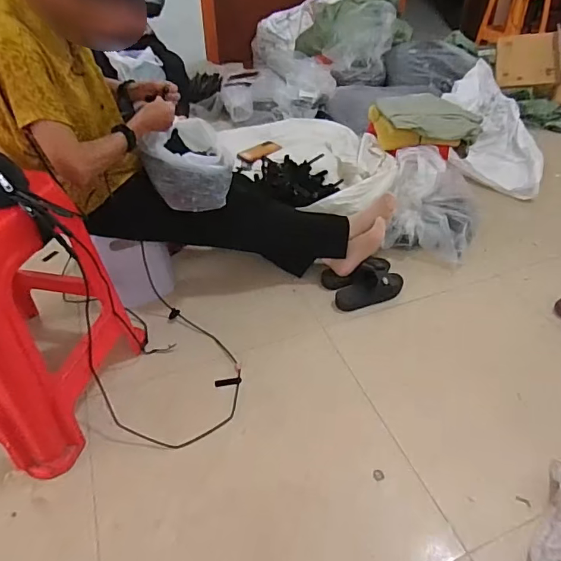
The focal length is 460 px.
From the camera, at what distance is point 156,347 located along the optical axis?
3.771 ft

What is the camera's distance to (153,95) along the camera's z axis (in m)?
1.130

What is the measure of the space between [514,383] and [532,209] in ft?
2.729

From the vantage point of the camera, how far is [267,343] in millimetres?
1166

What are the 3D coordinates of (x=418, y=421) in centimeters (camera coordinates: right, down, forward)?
(30.1, 30.5, 100.7)

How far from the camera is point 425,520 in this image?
33.45 inches

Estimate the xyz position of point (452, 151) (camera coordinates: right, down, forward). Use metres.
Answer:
(0.644, -0.484, 1.704)

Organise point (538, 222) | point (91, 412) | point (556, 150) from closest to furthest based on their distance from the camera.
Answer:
point (91, 412) → point (538, 222) → point (556, 150)

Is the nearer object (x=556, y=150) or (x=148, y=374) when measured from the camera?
(x=148, y=374)

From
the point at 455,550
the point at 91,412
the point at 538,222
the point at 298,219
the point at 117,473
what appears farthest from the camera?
the point at 538,222

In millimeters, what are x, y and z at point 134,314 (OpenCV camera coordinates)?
(-372, 85, 1206)

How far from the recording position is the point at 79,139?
1004mm

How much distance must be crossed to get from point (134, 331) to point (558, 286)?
3.737 ft

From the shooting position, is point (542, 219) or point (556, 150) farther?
point (556, 150)

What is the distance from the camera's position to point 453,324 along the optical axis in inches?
48.46

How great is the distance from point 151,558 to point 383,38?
2.264 meters

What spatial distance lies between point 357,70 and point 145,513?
2.073 meters

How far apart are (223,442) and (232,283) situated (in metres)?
0.495

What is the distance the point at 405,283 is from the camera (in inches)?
51.78

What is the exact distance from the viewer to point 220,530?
848 millimetres

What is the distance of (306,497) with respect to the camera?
899 millimetres

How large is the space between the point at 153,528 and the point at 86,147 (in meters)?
0.751

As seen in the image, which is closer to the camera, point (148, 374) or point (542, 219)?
point (148, 374)
